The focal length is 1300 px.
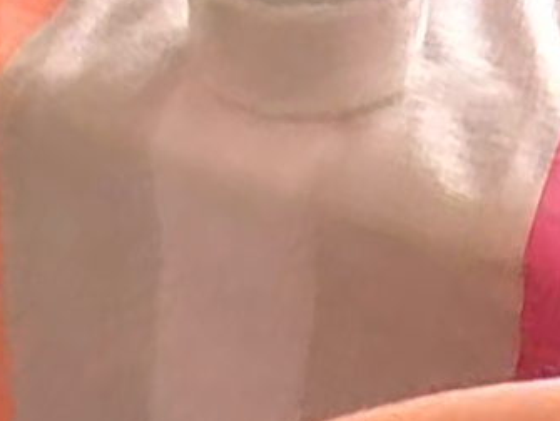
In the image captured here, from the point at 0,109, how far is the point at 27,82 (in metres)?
0.02

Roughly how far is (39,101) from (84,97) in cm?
2.0

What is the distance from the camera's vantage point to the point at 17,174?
1.608 feet

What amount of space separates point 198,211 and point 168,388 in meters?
0.09

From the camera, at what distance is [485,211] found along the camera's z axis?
1.410 feet

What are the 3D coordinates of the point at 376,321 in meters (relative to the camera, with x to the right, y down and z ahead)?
(0.035, 0.040, 0.466)

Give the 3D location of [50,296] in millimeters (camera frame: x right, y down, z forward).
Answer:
(-90, 34, 515)

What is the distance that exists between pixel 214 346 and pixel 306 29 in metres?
0.13

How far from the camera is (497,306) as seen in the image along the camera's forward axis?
0.44 metres

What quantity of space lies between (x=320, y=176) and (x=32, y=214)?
0.406ft

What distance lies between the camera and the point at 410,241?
0.44 metres

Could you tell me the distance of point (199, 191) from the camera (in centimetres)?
45.8

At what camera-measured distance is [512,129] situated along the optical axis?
1.490ft

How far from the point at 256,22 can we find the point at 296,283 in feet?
0.31

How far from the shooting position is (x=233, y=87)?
0.46 meters

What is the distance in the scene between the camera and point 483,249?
42.7 cm

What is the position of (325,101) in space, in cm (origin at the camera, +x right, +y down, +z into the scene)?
(1.6, -3.8, 45.4)

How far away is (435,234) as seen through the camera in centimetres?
43.2
